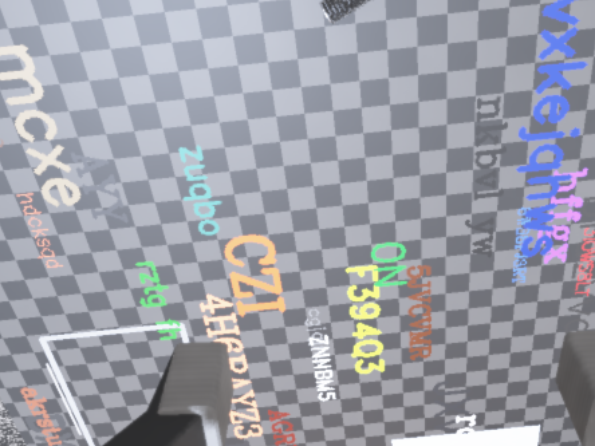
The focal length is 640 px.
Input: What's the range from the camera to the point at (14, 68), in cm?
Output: Roughly 31.2 centimeters.
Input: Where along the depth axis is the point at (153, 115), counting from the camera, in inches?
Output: Estimated at 12.8 inches.
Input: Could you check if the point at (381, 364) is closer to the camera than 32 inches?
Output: yes
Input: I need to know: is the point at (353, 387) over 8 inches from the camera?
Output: yes
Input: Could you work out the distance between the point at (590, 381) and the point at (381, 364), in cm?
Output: My estimate is 32.2 centimeters.
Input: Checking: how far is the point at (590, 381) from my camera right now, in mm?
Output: It's 115 millimeters away.
